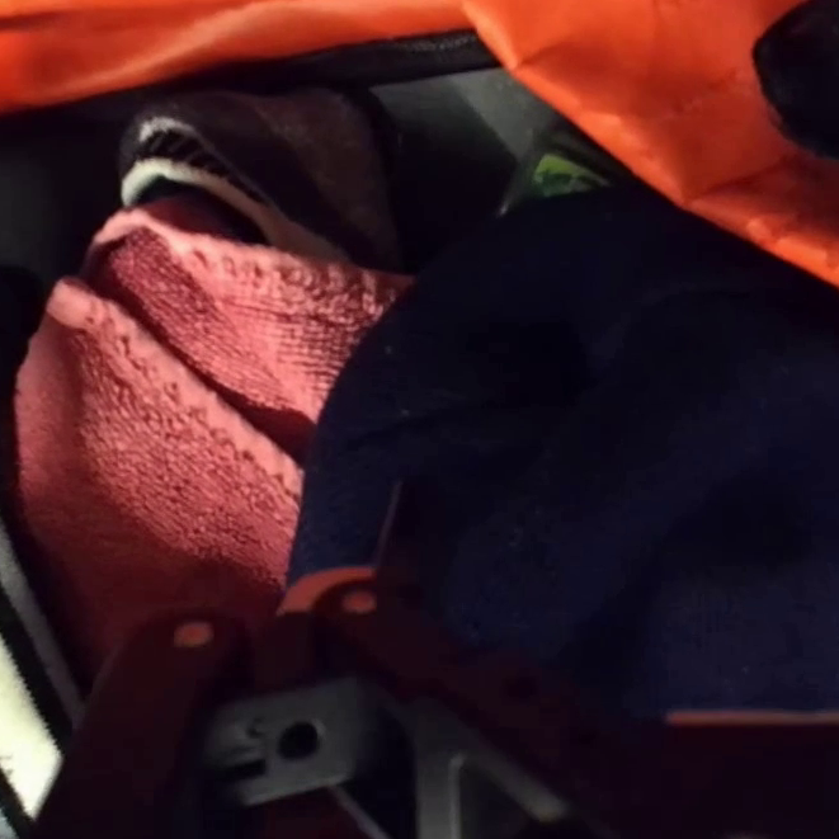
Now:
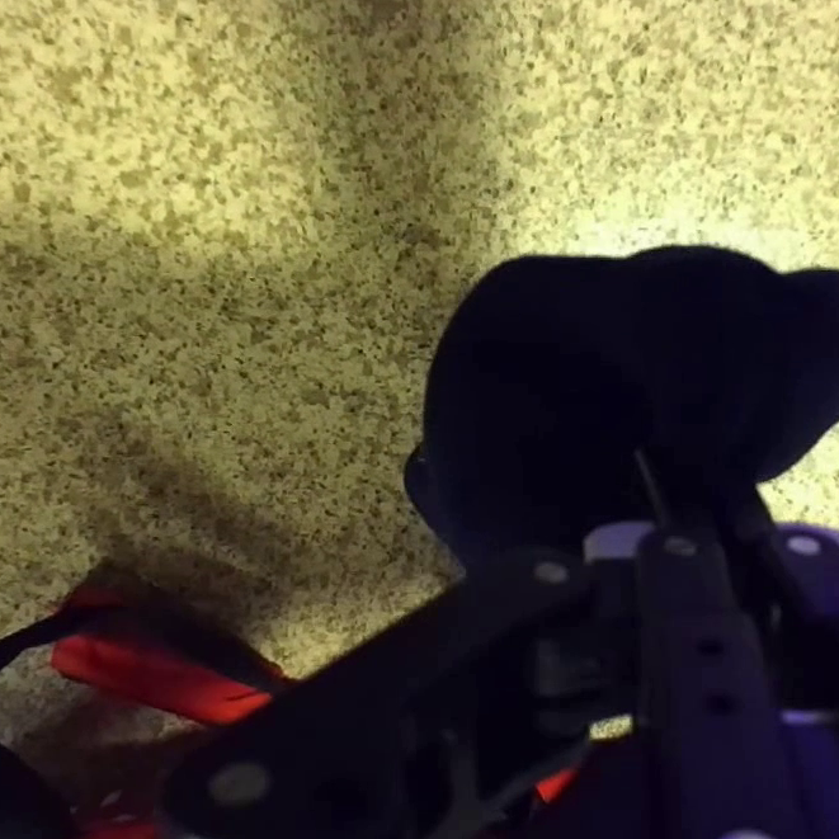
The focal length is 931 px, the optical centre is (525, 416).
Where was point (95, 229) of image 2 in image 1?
out of view
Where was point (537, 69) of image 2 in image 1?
out of view
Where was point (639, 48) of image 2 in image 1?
out of view
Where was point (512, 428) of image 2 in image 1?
moved
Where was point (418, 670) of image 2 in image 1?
on the gripper
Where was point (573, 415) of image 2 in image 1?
moved
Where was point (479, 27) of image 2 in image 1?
out of view
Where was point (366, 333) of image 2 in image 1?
out of view
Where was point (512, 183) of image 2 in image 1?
out of view
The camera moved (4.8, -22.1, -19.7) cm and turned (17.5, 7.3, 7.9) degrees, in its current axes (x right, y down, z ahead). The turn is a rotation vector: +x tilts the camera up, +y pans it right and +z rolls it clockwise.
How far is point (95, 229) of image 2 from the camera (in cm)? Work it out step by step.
Same point in image 1: out of view, so can't triangulate
Depth ≈ 42.0 cm
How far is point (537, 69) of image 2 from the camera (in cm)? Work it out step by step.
Same point in image 1: out of view, so can't triangulate
Depth ≈ 43.1 cm
